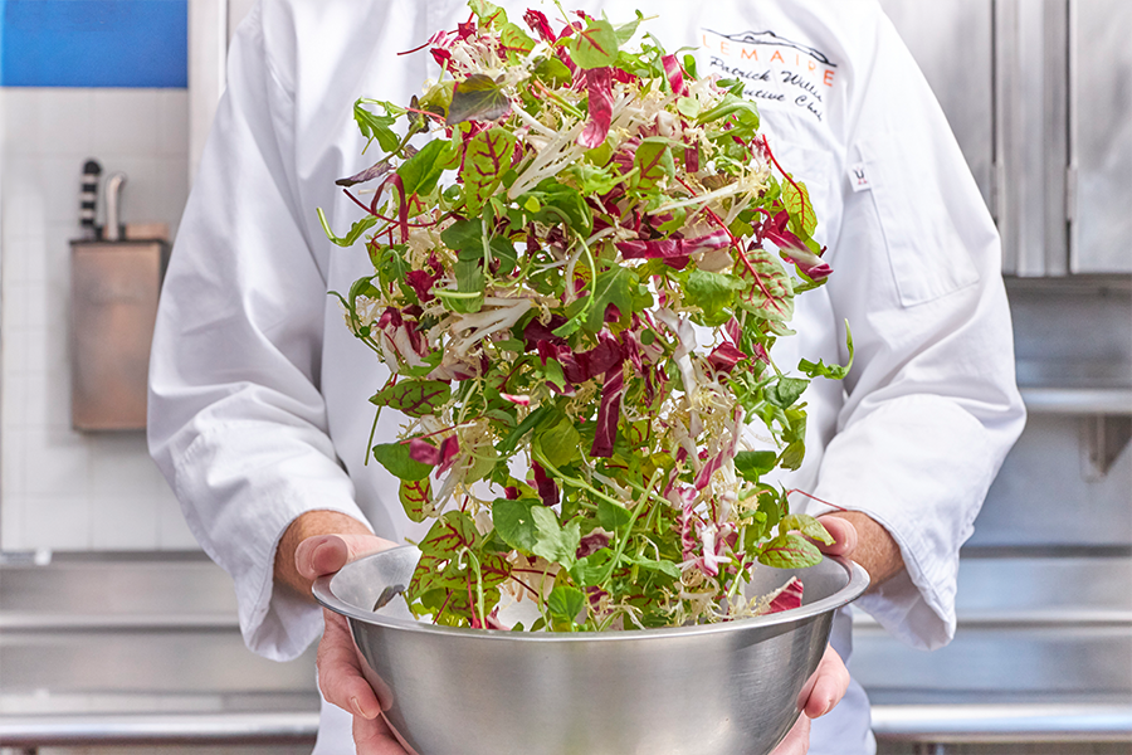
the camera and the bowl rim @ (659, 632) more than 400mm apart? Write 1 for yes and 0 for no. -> 1
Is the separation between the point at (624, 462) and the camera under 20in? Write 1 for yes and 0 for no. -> 0
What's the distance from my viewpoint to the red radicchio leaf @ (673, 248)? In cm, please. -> roughly 71.9cm
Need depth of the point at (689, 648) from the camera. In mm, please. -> roughly 704mm
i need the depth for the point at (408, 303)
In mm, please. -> roughly 779mm
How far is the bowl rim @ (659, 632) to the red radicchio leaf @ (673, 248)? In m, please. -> roughly 0.236m
